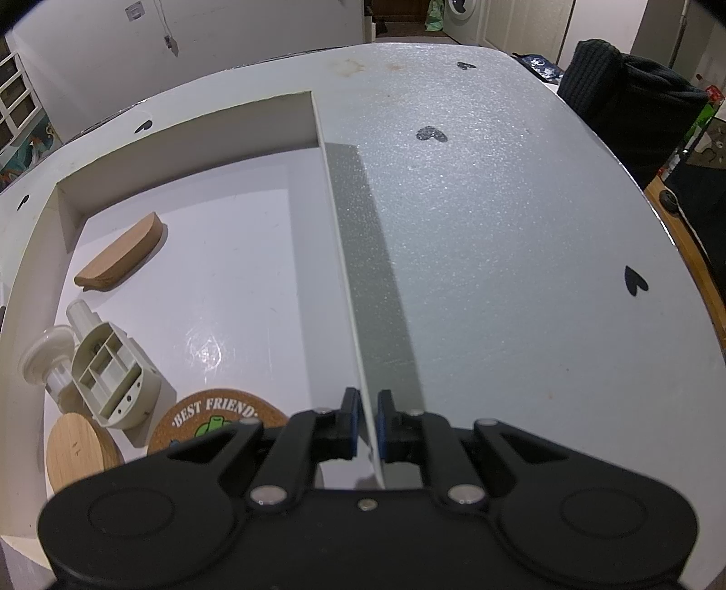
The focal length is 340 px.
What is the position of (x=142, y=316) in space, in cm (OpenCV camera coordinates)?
(-15.9, 0.1, 19.5)

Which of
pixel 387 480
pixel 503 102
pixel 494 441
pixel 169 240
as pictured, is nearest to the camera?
pixel 494 441

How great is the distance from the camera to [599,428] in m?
0.161

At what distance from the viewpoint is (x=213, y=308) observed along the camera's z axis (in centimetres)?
19.7

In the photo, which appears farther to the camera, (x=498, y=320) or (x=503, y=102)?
(x=503, y=102)

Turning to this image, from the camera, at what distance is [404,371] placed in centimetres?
18.0

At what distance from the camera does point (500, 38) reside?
5.105ft

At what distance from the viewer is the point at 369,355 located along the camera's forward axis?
184 millimetres

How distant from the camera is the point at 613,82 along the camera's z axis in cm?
26.0

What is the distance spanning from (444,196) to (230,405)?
199 mm

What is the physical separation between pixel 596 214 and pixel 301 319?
252 millimetres

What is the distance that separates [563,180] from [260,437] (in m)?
0.301

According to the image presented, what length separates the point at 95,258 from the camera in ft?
0.655

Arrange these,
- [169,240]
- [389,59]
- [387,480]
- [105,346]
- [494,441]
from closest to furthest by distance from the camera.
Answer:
[494,441] < [387,480] < [105,346] < [169,240] < [389,59]

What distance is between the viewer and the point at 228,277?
20.6cm

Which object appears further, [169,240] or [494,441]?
[169,240]

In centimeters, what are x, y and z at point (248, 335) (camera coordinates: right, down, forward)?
(-7.2, 1.2, 18.9)

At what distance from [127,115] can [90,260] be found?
0.297 m

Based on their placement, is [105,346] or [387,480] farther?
[105,346]

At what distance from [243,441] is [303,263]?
151 millimetres

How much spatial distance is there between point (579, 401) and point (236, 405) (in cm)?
19.4

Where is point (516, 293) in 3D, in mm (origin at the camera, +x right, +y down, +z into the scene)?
(91, -13, 199)

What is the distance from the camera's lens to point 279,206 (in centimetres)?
23.1
